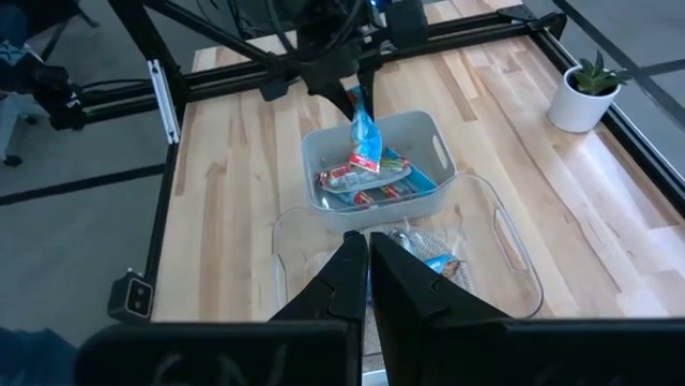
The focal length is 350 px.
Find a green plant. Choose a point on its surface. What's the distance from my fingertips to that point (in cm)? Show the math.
Where the fingertips would meet: pixel (374, 250), depth: about 10.9 cm
Green plant: pixel (597, 79), depth: about 50.6 cm
Ahead = object depth - fingertip depth = 50.6 - 10.9 = 39.7 cm
Right of the fingertips: about 36.7 cm
Down from the fingertips: about -18.1 cm
Total distance = sqrt(ahead^2 + right^2 + down^2) = sqrt(39.7^2 + 36.7^2 + (-18.1)^2) = 57.0 cm
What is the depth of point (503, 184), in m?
0.518
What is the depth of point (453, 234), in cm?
48.3
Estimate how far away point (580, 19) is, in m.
2.095
